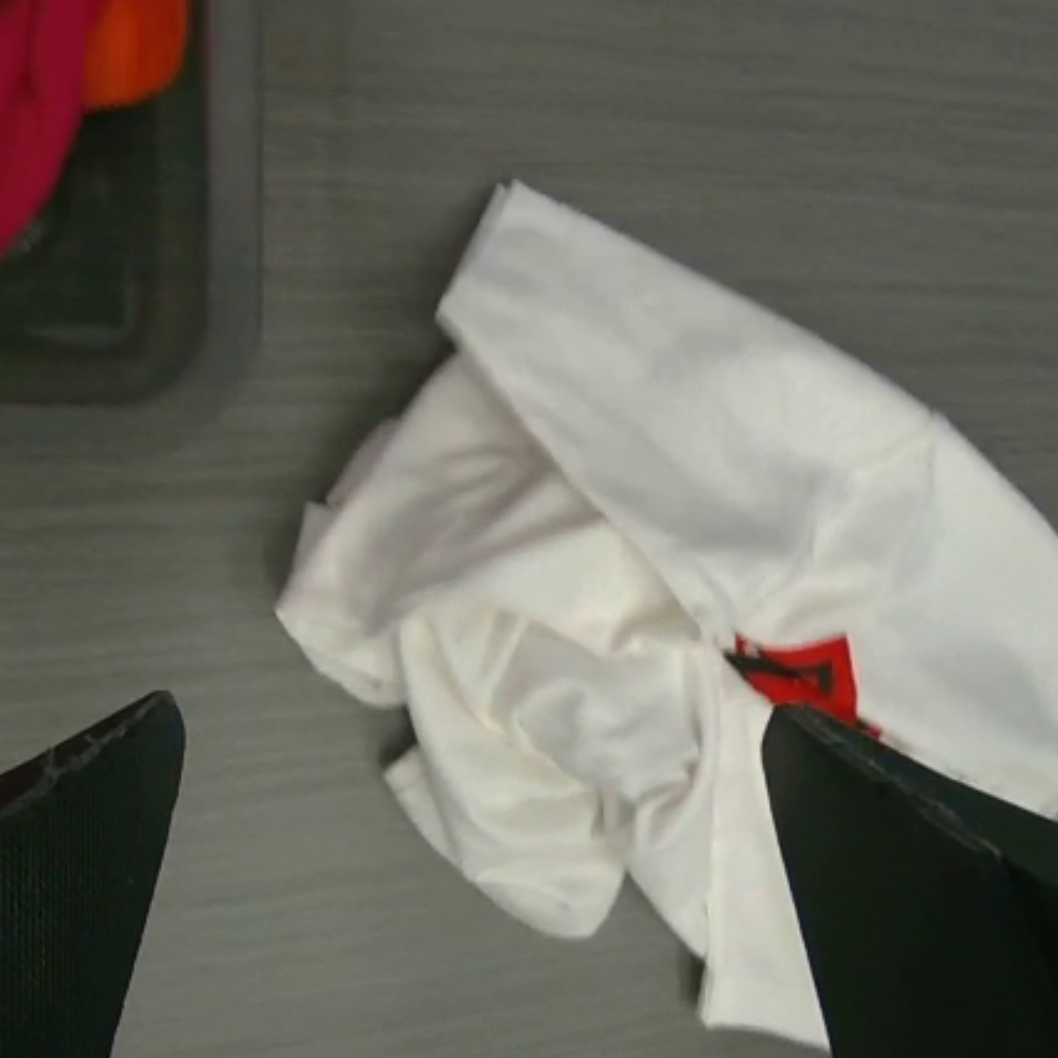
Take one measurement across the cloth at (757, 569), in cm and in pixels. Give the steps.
True span ≈ 26.2 cm
Opposite edges: (542, 928), (876, 373)
Span in pixels = sqrt((876 - 542)^2 + (928 - 373)^2) = 648 px
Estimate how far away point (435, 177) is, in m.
0.36
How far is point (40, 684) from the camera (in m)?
0.34
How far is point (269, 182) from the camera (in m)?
0.34
